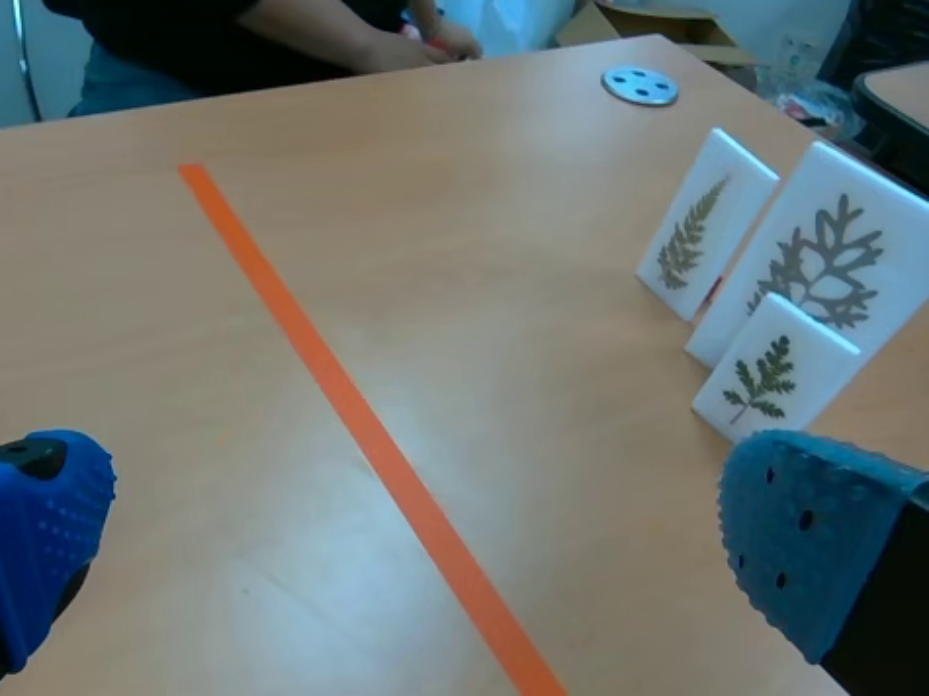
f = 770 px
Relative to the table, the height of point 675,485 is 0.0 cm.
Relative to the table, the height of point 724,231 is 6.6 cm.
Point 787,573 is 25.2 cm above the table.
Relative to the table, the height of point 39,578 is 24.2 cm.
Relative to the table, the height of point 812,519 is 25.8 cm.
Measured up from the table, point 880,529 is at 26.7 cm.
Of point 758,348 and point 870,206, point 870,206 is higher.
